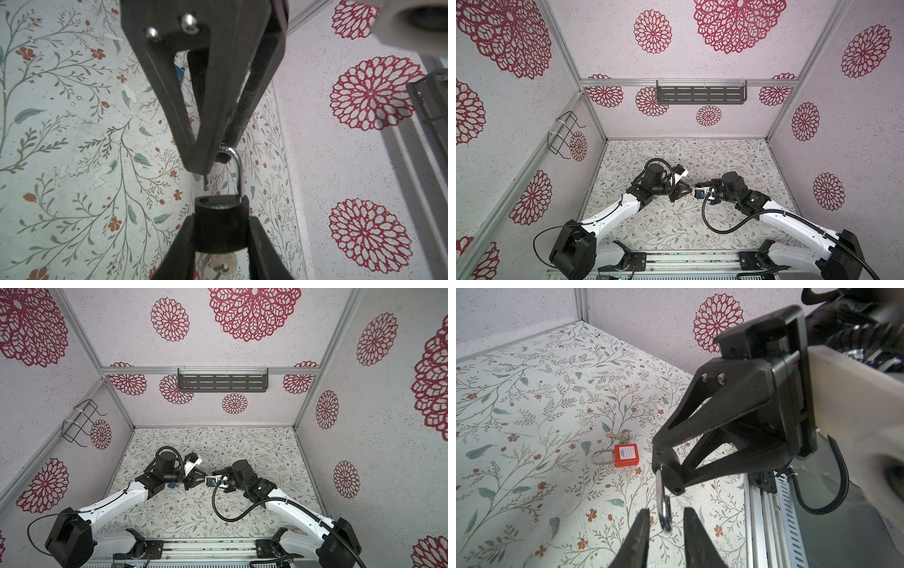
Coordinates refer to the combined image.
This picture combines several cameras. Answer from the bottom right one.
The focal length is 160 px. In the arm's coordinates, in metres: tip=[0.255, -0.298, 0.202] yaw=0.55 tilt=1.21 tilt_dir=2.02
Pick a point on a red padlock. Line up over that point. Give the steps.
Red padlock: at (626, 455)
Where the gripper would land: (665, 517)
Offset right in the image ≈ -0.031 m
Offset up in the image ≈ 0.143 m
Image right, in the arm's axes = (cos(yaw), sin(yaw)) = (cos(0.55), sin(0.55)) = (0.853, 0.523)
Image up, in the arm's axes = (-sin(yaw), cos(yaw)) = (-0.523, 0.853)
Move = offset right * image right + offset up * image up = -0.031 * (0.853, 0.523) + 0.143 * (-0.523, 0.853) = (-0.101, 0.106) m
Target = tip + move = (0.255, -0.298) + (-0.101, 0.106) = (0.154, -0.192) m
Length of the move = sqrt((-0.101)^2 + 0.106^2) = 0.146 m
Already lined up (within 0.02 m)? 0.146 >= 0.02, so no
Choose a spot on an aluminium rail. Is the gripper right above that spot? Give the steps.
Aluminium rail: at (768, 518)
Where the gripper would land: (665, 517)
Offset right in the image ≈ 0.289 m
Offset up in the image ≈ 0.060 m
Image right, in the arm's axes = (cos(yaw), sin(yaw)) = (cos(0.55), sin(0.55)) = (0.853, 0.523)
Image up, in the arm's axes = (-sin(yaw), cos(yaw)) = (-0.523, 0.853)
Move = offset right * image right + offset up * image up = 0.289 * (0.853, 0.523) + 0.060 * (-0.523, 0.853) = (0.215, 0.202) m
Target = tip + move = (0.255, -0.298) + (0.215, 0.202) = (0.470, -0.096) m
Length of the move = sqrt(0.215^2 + 0.202^2) = 0.295 m
Lined up (within 0.02 m)? 0.295 >= 0.02, so no
